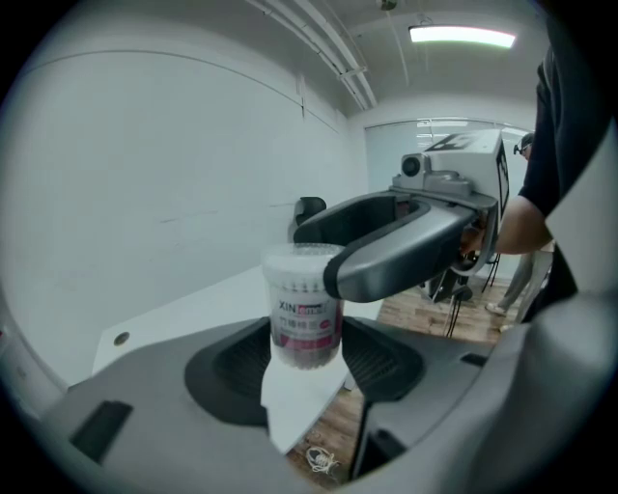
Quick one: depth of the point at [387, 157]?
From where the picture was taken, the point at [387, 157] is about 200.3 cm away.

Which is farther out, the point at [325, 147] or the point at [241, 256]?
In terms of distance to the camera, between the point at [325, 147] and the point at [241, 256] the larger belongs to the point at [325, 147].

For this image, determine the depth of the point at [268, 169].
The distance from the camera to the point at [268, 169] is 100.3 cm.

Of the point at [236, 291] and the point at [414, 174], which has the smaller depth?
Of the point at [236, 291] and the point at [414, 174], the camera is closer to the point at [414, 174].

depth of the point at [202, 237]
Looking through the camera, the point at [202, 237] is about 69.5 cm away.

